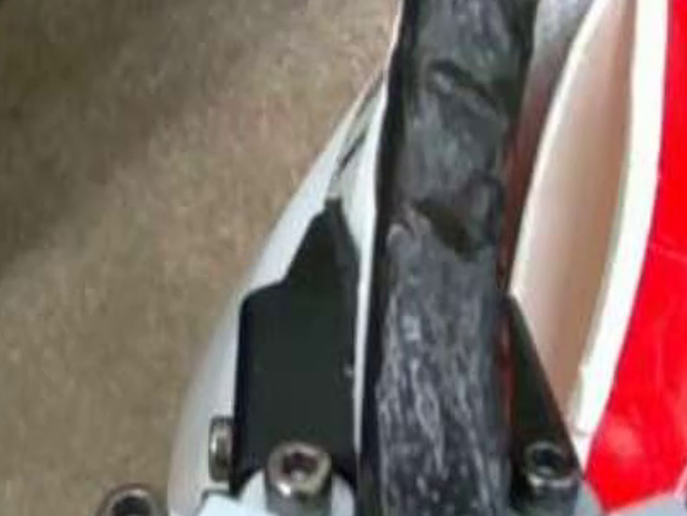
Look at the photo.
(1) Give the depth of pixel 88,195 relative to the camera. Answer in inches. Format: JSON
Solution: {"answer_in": 19.2}
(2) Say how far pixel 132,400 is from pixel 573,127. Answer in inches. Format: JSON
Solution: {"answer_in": 13.4}
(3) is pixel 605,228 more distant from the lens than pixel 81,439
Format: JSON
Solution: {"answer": false}
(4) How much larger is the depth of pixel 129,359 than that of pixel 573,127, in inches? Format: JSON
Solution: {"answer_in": 11.9}
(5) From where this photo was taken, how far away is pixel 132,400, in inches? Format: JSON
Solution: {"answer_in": 17.6}
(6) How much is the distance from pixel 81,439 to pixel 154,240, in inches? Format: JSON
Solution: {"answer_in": 4.0}
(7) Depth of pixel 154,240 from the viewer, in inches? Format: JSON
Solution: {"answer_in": 19.2}
